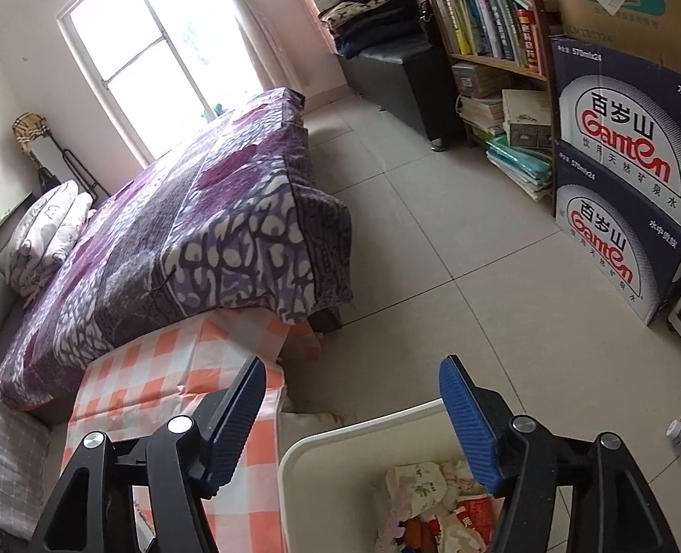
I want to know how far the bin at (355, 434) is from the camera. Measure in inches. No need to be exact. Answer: That's 12 inches.
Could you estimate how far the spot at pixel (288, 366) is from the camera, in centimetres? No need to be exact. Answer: The camera is 71 centimetres from the spot at pixel (288, 366).
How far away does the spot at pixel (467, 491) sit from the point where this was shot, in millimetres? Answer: I'd estimate 373 millimetres.
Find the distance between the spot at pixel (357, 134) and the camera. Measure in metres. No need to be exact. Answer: Maybe 1.51 metres.
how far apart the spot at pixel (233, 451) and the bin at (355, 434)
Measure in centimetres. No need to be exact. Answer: My estimate is 25 centimetres.
